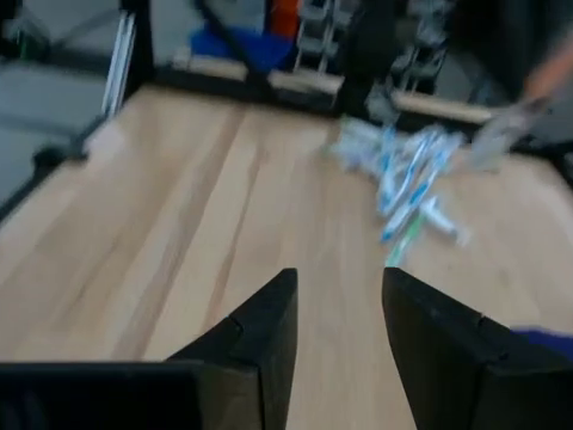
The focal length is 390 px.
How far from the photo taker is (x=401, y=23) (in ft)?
1.822

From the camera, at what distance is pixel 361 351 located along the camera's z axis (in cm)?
33.2

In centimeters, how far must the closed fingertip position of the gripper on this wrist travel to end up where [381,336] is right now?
26.4

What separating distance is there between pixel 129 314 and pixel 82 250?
94 millimetres

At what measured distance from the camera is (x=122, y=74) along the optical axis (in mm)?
594

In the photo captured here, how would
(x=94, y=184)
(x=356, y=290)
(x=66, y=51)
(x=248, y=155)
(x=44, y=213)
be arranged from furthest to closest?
(x=66, y=51) > (x=248, y=155) > (x=94, y=184) > (x=44, y=213) > (x=356, y=290)

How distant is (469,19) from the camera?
0.732 ft

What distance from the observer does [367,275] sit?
0.401m

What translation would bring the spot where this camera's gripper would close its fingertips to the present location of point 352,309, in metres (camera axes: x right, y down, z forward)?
(0.049, 0.071, 0.256)

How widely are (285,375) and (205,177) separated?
434mm

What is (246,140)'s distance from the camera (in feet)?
1.891

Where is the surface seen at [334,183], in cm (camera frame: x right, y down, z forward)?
(6.6, -4.3, 52.0)

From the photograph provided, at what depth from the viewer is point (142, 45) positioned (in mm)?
619

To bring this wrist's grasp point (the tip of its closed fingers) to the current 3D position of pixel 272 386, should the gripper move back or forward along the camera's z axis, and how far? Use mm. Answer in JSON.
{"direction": "back", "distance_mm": 42}

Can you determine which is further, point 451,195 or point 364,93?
point 364,93

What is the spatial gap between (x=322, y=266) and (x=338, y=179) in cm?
16.6

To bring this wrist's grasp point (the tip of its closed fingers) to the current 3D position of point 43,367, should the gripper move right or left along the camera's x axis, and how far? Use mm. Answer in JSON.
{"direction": "left", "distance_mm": 37}

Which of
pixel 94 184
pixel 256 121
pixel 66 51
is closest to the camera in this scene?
pixel 94 184

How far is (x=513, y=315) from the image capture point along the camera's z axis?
1.254 feet

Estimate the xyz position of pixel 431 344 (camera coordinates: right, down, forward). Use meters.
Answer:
(0.028, 0.025, 0.073)

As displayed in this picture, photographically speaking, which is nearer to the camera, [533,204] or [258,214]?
[258,214]

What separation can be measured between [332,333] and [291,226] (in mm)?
142

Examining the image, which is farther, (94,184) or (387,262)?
(94,184)

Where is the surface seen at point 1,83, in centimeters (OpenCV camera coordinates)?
(-168.1, -78.0, 232.3)

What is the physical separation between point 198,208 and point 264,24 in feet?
8.112

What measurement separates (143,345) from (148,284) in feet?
0.203

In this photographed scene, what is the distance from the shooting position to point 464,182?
567 mm
